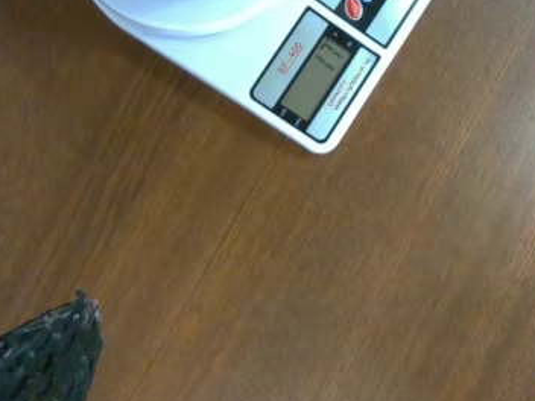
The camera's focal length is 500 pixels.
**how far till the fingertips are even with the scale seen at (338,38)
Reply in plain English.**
Moving straight along its axis, the tool tip reaches the level of the scale seen at (338,38) after 24.1 cm.

